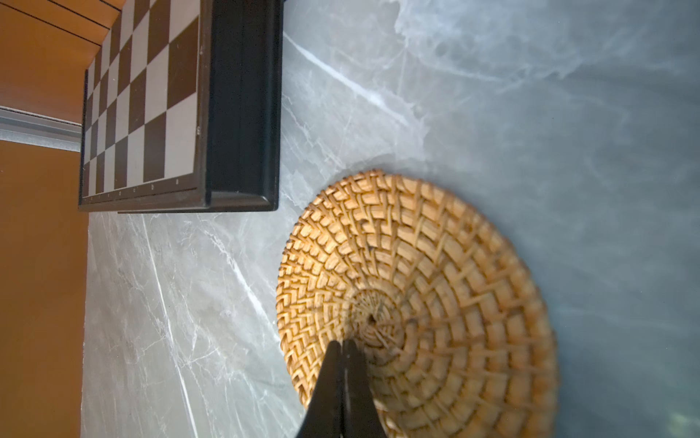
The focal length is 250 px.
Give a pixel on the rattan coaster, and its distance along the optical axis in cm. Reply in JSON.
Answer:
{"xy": [416, 303], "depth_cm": 8.0}

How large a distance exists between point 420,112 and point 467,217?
4.0 centimetres

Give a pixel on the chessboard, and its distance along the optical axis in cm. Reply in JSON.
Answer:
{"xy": [151, 113], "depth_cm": 15.0}

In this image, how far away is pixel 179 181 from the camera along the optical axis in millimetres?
123

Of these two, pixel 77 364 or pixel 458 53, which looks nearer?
pixel 458 53

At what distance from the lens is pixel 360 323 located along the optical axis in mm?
93

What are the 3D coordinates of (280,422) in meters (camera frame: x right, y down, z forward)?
(-0.032, 0.102, 0.128)

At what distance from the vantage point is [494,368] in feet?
0.221

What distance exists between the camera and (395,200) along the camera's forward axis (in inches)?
3.39

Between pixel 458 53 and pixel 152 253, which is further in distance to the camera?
pixel 152 253

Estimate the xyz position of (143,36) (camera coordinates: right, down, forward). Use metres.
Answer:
(-0.133, -0.110, 0.165)

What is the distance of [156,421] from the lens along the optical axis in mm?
225

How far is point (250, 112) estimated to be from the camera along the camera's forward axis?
0.124m

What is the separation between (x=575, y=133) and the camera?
0.212 ft

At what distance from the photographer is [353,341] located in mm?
91

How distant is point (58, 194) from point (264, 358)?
1.975 ft

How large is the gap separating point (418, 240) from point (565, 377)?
0.161 ft

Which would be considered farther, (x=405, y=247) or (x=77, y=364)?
(x=77, y=364)

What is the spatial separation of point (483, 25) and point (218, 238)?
177mm
